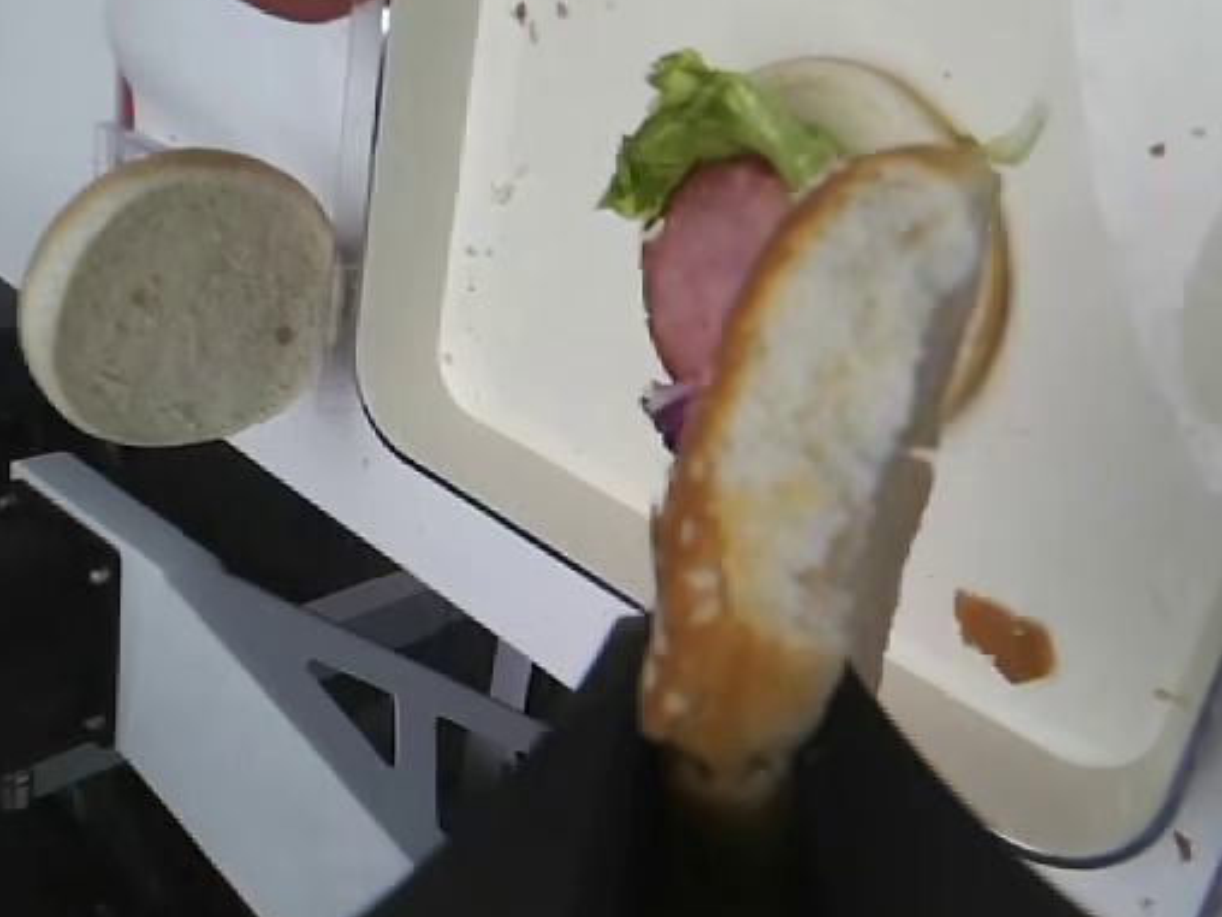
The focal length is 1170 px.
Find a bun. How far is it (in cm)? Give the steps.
Pixel: (179, 280)
Endpoints: (22, 297), (330, 297)
Size in pixels = 330 − 22 = 308 px
Physical size ≈ 8.7 cm
Depth = focal length × physical size / size in pixels = 1170 × 8.7 / 308 = 33.0 cm
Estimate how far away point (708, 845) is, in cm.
9.3
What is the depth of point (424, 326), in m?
0.362
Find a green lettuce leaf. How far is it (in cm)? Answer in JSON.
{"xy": [713, 111], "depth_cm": 24.1}
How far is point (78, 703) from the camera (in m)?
0.477
